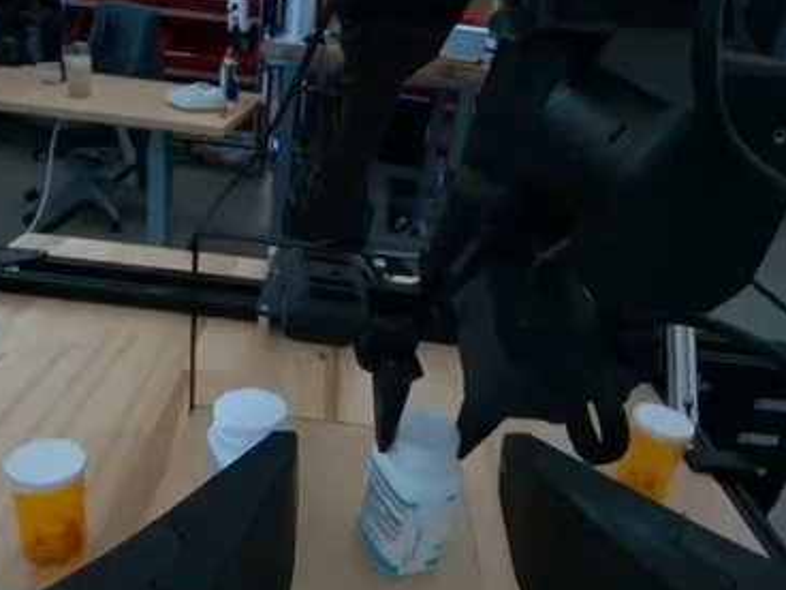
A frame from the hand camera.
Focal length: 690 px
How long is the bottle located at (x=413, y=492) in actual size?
0.093 m
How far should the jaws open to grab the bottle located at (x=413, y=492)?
0.050 m
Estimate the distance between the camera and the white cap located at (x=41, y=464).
0.408 m
